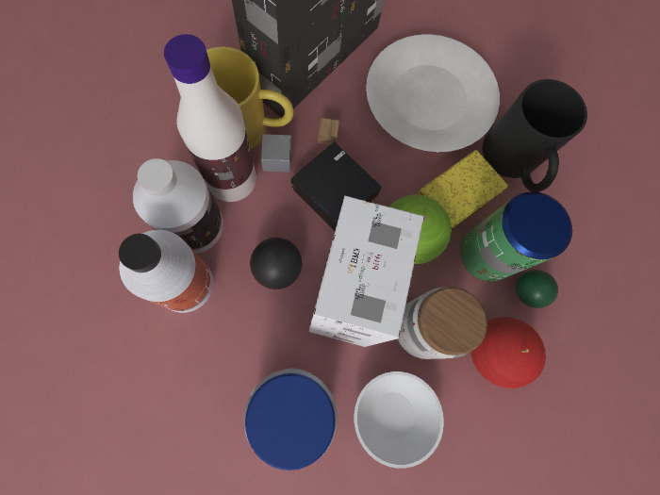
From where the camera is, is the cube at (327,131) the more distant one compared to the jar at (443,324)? Yes
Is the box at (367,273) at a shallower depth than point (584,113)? Yes
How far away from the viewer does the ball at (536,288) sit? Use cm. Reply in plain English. The estimated depth of the ball at (536,288) from the camera is 48.9 cm.
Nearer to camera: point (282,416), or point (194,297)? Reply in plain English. Of point (282,416) and point (194,297), nearest the camera position is point (282,416).
